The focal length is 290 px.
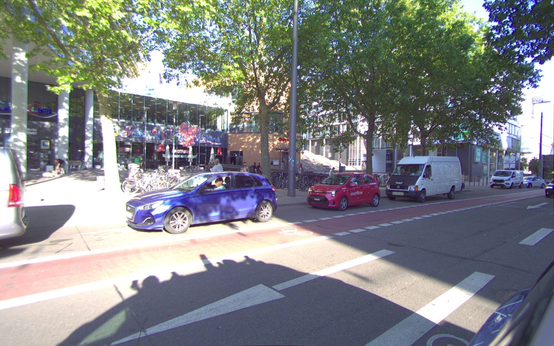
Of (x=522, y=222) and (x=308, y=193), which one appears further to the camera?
(x=308, y=193)

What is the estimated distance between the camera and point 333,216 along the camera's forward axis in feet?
31.5

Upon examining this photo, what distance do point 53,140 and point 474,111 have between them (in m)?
41.8

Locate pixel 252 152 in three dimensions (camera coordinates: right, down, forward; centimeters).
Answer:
(-323, -265, 4476)

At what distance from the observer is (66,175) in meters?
24.2

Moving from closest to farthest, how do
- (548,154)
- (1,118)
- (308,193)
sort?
(308,193), (1,118), (548,154)

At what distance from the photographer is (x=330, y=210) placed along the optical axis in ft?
35.9

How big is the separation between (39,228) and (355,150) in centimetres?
7080

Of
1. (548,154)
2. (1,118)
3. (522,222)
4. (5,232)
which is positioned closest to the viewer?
(5,232)

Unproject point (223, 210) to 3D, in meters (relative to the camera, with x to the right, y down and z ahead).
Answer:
(-1.33, 1.03, 7.62)

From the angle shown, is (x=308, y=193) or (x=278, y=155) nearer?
(x=308, y=193)

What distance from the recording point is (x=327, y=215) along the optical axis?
9701 millimetres

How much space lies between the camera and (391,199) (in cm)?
1579

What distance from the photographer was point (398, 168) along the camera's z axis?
54.7 feet

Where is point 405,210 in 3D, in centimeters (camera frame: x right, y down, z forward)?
(514, 153, 1115)

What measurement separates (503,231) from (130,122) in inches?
1555

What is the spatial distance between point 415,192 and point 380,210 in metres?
4.91

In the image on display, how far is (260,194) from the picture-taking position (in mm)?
8392

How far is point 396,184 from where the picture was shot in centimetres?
1549

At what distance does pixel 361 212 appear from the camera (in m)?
10.5

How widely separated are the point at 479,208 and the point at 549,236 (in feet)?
19.1

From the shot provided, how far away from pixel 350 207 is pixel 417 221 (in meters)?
3.30

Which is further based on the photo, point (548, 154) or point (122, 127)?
point (548, 154)
